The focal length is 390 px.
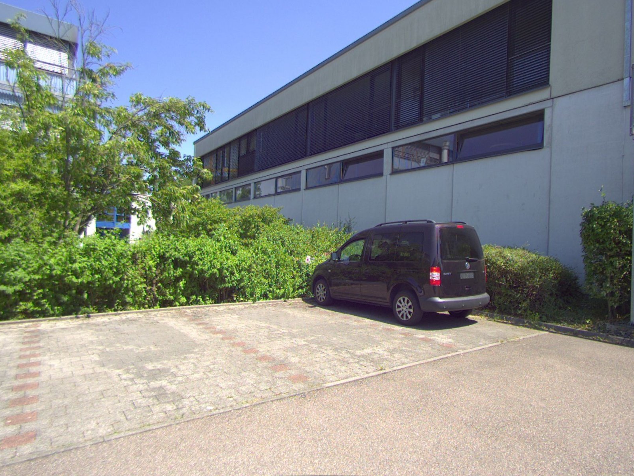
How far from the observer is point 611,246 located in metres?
6.61

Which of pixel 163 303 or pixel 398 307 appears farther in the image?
pixel 163 303

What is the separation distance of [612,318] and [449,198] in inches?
235

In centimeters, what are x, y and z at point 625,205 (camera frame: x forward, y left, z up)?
(706, -568, 58)

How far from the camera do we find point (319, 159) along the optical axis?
58.4ft

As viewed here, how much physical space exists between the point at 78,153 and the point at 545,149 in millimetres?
10495

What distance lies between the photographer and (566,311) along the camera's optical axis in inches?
287

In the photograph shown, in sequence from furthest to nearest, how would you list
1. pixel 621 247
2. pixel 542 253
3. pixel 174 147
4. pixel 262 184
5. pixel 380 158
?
pixel 262 184
pixel 380 158
pixel 174 147
pixel 542 253
pixel 621 247

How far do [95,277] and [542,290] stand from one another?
851 centimetres

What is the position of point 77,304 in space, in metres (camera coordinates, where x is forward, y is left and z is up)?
(7.37, 4.46, -1.20)

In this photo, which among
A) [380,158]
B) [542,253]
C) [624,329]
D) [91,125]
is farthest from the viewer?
[380,158]

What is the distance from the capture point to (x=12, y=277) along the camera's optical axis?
6721 mm

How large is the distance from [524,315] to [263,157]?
1778cm

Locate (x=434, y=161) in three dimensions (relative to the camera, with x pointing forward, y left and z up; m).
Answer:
(12.50, -3.79, 2.37)

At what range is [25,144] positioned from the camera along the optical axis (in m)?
7.77

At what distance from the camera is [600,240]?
6.79 meters

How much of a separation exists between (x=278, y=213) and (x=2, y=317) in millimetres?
11928

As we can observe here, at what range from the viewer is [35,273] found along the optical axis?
6.88 metres

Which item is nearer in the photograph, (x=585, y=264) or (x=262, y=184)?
(x=585, y=264)

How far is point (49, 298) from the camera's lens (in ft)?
23.6

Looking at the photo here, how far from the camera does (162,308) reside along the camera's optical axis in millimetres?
7989

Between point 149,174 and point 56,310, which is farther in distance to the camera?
point 149,174

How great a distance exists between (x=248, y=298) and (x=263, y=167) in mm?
14072
